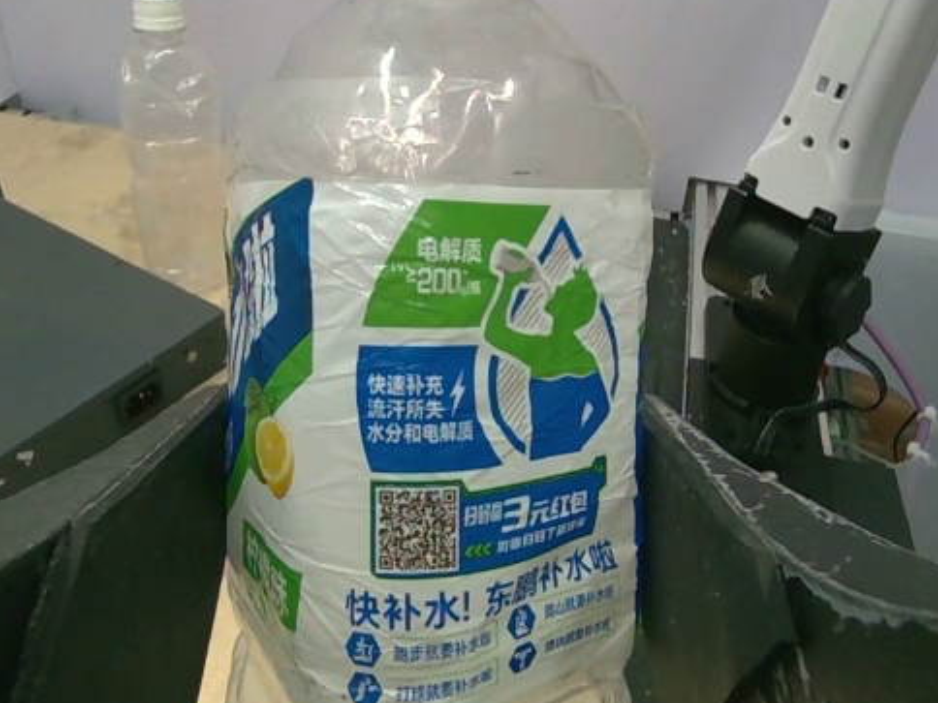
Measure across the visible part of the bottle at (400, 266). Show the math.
True span ≈ 5.9 cm
Edge pixels: (233, 265), (645, 269)
Apparent span = sqrt((645 - 233)^2 + (269 - 265)^2) = 412 px
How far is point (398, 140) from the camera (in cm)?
10.6
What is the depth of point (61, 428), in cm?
45.1
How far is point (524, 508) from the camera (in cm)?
11.2
